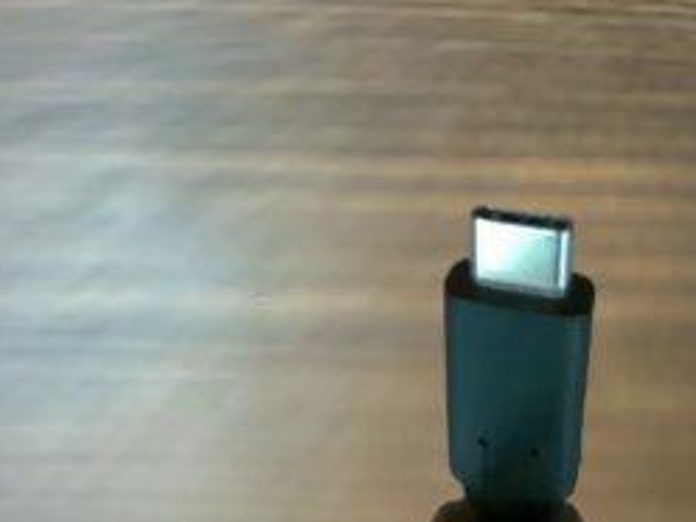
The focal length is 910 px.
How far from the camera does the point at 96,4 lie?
0.401ft

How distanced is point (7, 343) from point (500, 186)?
0.274 feet

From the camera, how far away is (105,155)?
0.440 feet

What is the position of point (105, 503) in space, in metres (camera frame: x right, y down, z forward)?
(-0.042, 0.043, 0.173)

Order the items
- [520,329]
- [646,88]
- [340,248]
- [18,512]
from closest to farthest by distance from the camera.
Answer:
[520,329] → [646,88] → [340,248] → [18,512]

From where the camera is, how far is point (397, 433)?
0.504 feet

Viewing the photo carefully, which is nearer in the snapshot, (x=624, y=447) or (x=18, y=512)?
(x=624, y=447)

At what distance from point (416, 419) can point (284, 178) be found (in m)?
0.05

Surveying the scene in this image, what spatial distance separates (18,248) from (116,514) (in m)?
0.06

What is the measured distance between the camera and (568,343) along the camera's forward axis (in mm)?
80

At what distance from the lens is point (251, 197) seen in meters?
0.13

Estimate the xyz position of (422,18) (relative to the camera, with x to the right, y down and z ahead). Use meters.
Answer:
(0.010, -0.031, 0.115)

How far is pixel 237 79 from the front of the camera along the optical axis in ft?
0.41

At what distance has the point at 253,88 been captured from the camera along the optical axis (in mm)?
125

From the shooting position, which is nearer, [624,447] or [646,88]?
[646,88]

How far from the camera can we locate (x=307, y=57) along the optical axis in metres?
0.12

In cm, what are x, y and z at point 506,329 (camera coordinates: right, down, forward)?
(1.4, 0.6, 8.0)

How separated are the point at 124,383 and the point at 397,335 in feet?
0.15

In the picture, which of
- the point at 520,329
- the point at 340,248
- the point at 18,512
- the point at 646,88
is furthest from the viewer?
the point at 18,512

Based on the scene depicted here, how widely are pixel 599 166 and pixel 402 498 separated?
7.2 cm

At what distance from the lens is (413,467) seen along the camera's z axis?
157mm

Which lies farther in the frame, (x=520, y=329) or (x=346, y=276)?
(x=346, y=276)

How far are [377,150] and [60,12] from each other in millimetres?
44
